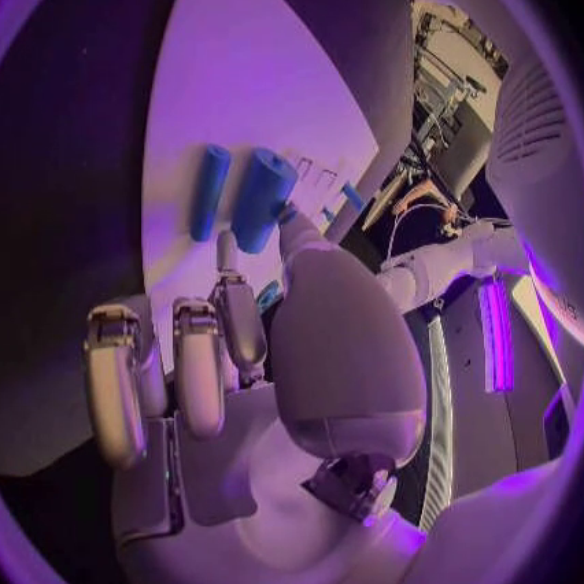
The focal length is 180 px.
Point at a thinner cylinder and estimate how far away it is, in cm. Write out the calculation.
Pixel: (211, 191)
Endpoints: (196, 240), (219, 147)
Size in the image = √((219 − 196)² + (240 − 147)²) = 96 px
Actual size ≈ 4.8 cm
Distance from the camera = focal length × actual size ÷ size in the image = 180 × 4.8 ÷ 96 = 9.0 cm
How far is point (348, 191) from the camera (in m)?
0.256
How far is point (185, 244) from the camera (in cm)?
12.7
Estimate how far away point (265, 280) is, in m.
0.327
